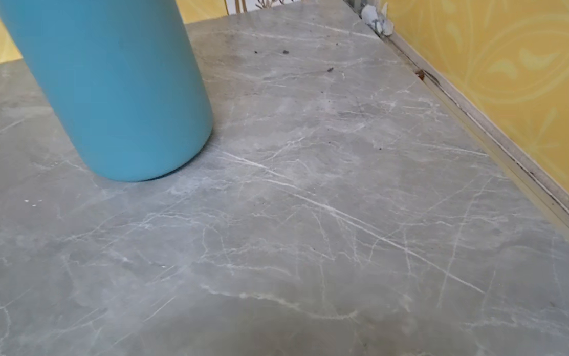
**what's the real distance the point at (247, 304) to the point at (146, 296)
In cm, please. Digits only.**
5.8

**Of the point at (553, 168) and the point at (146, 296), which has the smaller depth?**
point at (146, 296)

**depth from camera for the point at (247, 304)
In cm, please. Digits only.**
18.3

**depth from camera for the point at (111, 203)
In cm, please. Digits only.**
23.7

